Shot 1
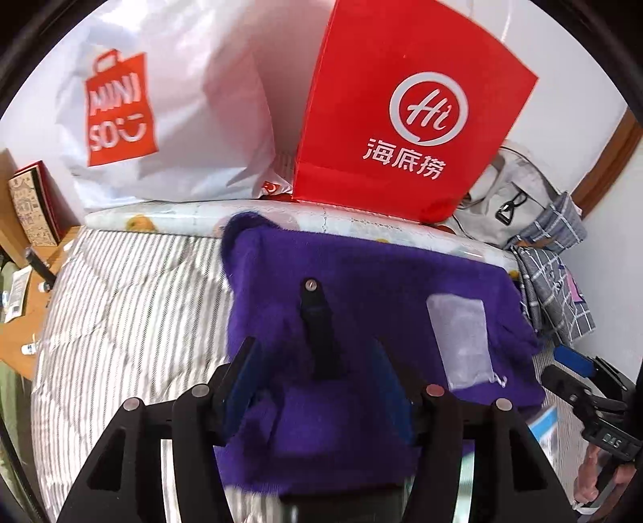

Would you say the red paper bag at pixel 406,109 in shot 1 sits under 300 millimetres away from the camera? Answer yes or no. Yes
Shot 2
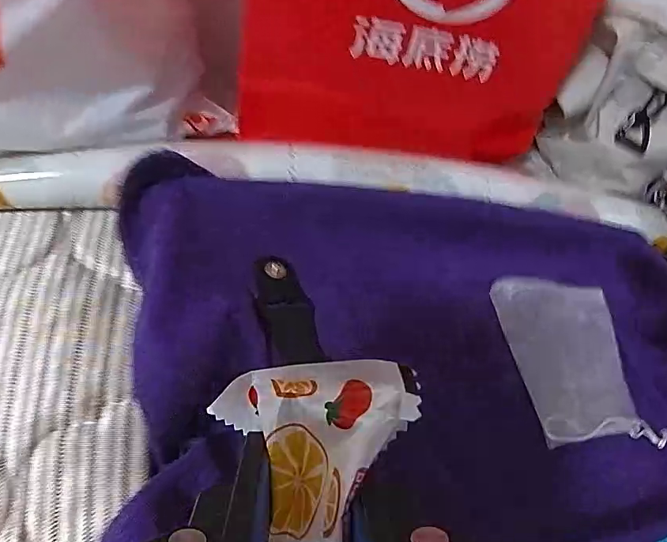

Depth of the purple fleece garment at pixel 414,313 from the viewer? 259 millimetres
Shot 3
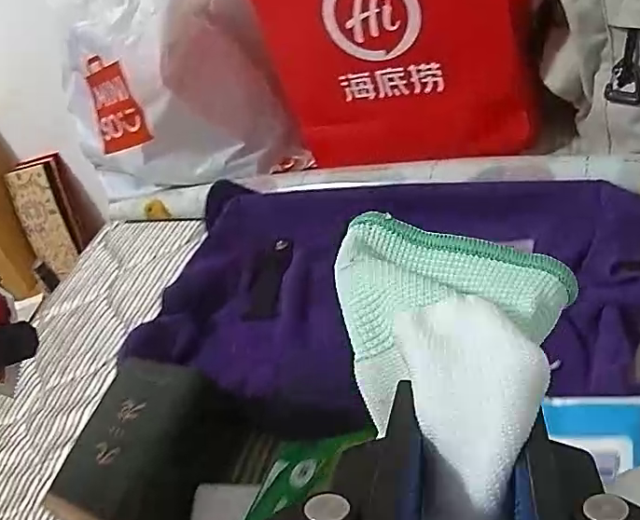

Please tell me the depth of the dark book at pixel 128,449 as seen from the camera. 308 millimetres
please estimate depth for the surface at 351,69 489 millimetres
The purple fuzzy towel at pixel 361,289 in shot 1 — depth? 235 millimetres
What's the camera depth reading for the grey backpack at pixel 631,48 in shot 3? 377 millimetres
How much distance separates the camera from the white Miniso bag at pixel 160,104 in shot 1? 116 millimetres
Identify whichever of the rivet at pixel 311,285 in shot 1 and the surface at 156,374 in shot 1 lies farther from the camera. The rivet at pixel 311,285 in shot 1
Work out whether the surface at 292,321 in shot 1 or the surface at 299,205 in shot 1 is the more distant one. The surface at 299,205 in shot 1
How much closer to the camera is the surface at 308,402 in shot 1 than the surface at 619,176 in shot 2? 188 millimetres
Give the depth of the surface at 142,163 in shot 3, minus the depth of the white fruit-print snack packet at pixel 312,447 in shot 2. 480 millimetres
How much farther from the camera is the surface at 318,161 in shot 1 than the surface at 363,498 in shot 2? 160 millimetres
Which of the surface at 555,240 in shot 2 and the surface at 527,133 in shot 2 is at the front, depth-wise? The surface at 555,240 in shot 2
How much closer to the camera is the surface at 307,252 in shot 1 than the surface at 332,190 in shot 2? 41 millimetres
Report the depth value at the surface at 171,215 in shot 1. 203 millimetres
